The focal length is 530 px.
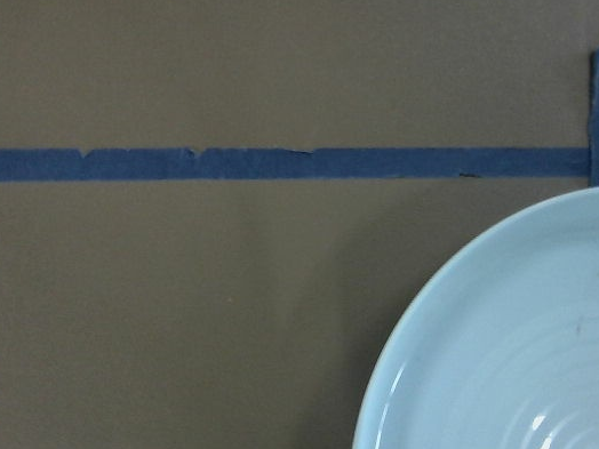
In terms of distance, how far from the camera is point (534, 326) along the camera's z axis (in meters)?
0.16

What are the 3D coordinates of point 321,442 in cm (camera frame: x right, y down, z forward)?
(0.7, 6.9, 16.8)

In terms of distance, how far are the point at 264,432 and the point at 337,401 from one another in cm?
2.5

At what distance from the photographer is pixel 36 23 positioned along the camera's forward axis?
0.16 m

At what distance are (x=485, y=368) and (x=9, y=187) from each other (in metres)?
0.15

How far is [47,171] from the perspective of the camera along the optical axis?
0.16m

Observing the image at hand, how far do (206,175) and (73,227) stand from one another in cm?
4.2

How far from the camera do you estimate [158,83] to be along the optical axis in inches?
6.48

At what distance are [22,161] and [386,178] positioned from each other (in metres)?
0.11

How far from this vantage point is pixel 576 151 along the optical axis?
178 millimetres

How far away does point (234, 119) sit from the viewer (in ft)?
0.55

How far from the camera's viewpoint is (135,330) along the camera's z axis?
6.42 inches

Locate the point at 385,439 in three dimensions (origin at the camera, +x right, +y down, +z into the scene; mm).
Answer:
(26, 64, 157)

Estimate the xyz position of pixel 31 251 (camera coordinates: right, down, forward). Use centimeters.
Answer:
(-8.0, 0.8, 16.0)

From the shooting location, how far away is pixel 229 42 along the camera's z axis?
6.57 inches

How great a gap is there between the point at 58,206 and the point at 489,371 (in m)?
0.14

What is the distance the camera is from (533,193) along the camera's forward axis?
0.18 meters

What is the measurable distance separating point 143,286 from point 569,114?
15.1 cm
